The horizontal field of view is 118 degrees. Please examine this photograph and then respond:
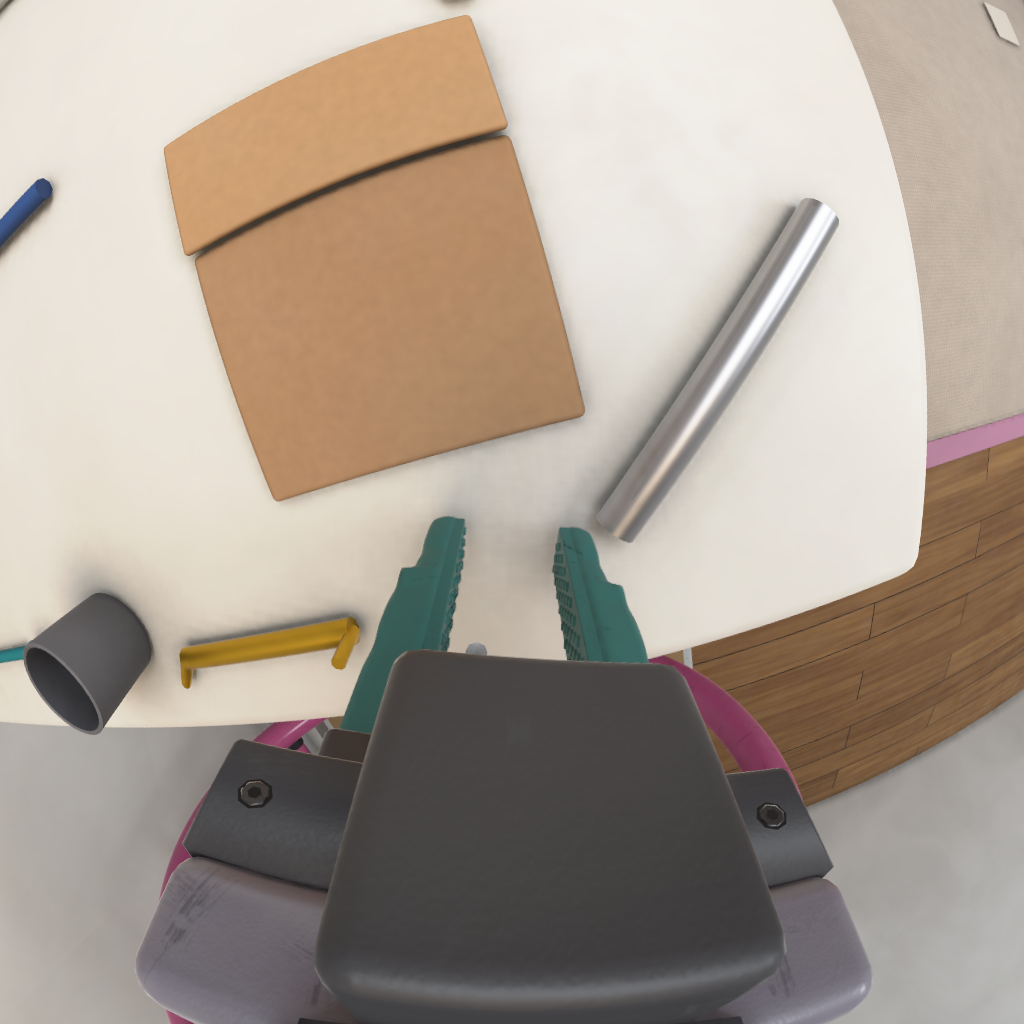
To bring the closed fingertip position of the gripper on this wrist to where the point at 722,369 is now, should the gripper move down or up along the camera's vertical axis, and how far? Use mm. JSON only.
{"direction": "up", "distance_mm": 57}

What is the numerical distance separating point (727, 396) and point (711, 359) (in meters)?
0.013

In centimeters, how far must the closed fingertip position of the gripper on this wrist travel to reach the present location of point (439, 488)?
3.3

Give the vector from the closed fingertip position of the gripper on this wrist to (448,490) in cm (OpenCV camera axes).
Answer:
(-2.2, -1.9, 0.9)

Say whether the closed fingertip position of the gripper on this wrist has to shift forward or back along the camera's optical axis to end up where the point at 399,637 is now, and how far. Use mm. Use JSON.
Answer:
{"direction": "back", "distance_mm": 68}

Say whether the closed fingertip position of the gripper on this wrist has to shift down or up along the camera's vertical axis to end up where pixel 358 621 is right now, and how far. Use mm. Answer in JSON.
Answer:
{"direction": "down", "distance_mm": 35}

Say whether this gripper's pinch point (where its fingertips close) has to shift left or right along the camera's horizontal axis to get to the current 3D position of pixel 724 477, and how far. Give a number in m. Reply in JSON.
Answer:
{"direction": "right", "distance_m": 0.081}

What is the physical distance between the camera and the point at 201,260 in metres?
0.138

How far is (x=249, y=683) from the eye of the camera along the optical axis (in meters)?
0.215

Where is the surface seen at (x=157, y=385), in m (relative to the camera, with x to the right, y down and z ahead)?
(-0.143, -0.051, 0.159)

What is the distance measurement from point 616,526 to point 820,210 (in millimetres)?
133

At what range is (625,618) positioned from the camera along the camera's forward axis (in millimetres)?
115

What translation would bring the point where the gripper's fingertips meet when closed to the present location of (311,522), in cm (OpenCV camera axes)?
(-7.7, -0.7, 1.3)

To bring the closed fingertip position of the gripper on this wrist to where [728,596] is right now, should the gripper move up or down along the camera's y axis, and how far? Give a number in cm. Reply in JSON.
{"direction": "down", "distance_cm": 2.5}

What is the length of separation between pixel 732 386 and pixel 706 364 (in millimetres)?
11

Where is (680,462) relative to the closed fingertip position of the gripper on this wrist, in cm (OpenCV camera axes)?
(5.6, -2.7, -1.2)

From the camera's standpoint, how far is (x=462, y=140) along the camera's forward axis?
0.130 m

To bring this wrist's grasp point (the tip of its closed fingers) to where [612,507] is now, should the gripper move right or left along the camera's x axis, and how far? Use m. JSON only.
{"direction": "right", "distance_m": 0.035}

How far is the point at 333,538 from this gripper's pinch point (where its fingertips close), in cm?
7.1

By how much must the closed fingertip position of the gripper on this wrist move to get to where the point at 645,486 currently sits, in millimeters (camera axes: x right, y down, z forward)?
(45, -20, -8)
